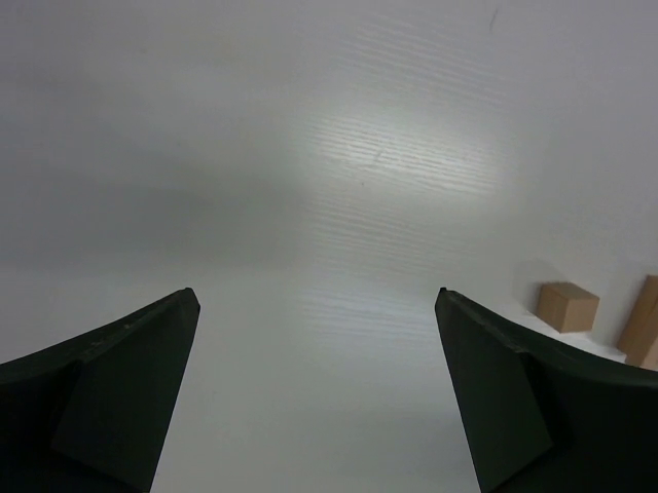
distance camera the cube at (568, 306)
Tell me briefly.
I'd say 305 mm.
does pixel (380, 345) sit further than 600 mm away from the lens
True or false?
false
Depth check: is pixel (628, 16) in front of pixel (165, 368) from the camera's point of view? True or false?
false
How far from the camera would you say pixel (382, 397) is? Tell me briefly.
That's 333 mm.
which one is more distant pixel (375, 203) or pixel (134, 171)
Tell me briefly.
Pixel (375, 203) sits farther back.
Could you estimate how far pixel (357, 367) is from the camera? Tell me briefly.
About 319 mm from the camera.
Estimate, in the real 3D scene, the distance from pixel (375, 203) to the cube at (568, 306). Tell me briefly.
That's roughly 170 mm.
